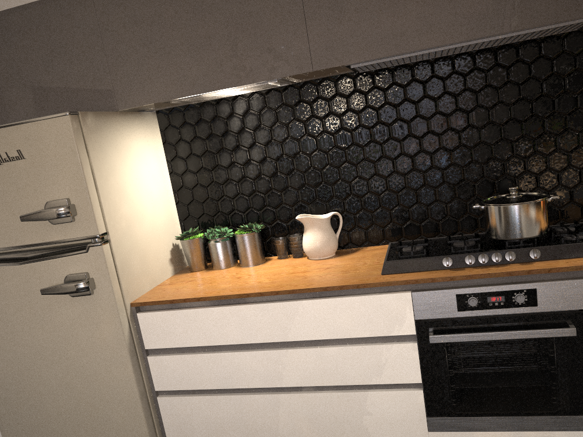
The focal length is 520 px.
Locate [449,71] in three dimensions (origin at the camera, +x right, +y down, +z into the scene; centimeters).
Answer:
(69, -64, 231)

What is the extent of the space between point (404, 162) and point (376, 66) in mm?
453

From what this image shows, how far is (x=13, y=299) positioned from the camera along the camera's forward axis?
2.26 m

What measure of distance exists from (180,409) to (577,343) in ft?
5.39

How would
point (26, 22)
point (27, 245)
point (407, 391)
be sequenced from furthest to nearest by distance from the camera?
point (26, 22) → point (27, 245) → point (407, 391)

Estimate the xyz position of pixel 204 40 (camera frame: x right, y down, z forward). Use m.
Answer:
(-0.36, -0.74, 2.20)

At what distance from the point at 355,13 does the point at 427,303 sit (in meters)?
1.14

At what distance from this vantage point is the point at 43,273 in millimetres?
2194

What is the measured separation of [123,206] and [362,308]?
113cm

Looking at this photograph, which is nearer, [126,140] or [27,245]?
[27,245]

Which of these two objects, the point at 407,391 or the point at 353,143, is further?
the point at 353,143

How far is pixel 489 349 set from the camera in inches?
74.9

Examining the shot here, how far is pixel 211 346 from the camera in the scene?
7.26 feet

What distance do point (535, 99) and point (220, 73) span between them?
135 centimetres

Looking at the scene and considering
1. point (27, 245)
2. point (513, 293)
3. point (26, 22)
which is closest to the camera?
point (513, 293)

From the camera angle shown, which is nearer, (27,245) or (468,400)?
(468,400)

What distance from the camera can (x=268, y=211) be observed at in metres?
2.64

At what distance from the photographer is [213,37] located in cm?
219

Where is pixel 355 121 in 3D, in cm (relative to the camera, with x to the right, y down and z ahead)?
(30, -45, 245)

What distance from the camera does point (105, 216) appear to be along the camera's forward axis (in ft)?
7.08

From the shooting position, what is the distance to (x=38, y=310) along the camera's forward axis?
7.34ft

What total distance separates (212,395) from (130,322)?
1.58 feet

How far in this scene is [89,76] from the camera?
2.36 metres
